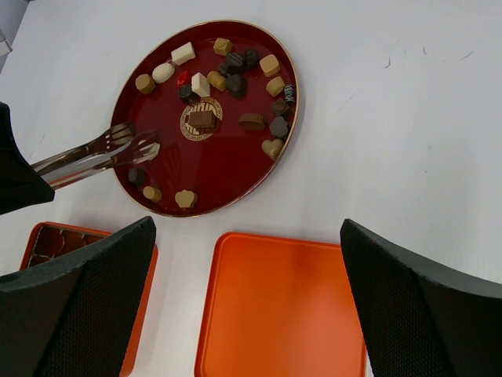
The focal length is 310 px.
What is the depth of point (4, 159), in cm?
26.7
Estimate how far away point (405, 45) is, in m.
0.376
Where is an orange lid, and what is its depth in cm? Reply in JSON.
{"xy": [281, 318], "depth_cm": 34.5}
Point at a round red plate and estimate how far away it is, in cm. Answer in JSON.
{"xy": [220, 166], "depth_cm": 41.9}
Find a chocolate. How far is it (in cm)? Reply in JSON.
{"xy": [236, 82], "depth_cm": 42.5}
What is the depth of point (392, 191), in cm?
33.9
